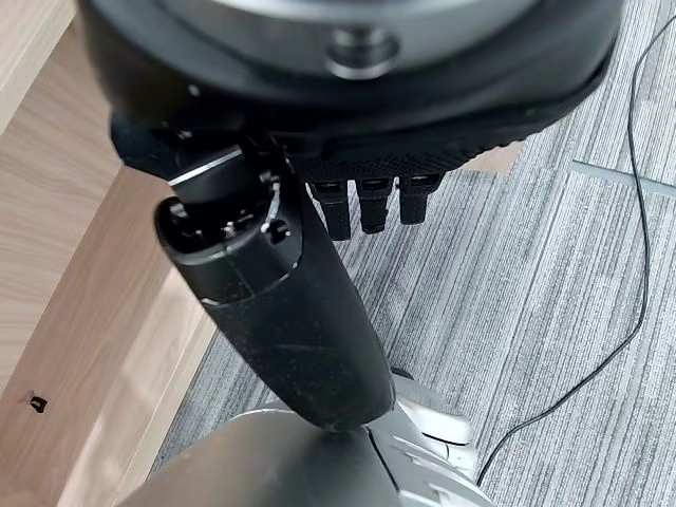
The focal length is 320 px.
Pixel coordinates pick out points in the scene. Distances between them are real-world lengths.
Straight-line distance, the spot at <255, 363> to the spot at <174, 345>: 53.3 centimeters.
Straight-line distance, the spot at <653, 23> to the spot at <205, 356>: 103.9 centimeters.
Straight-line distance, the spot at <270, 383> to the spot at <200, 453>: 4.8 centimeters.
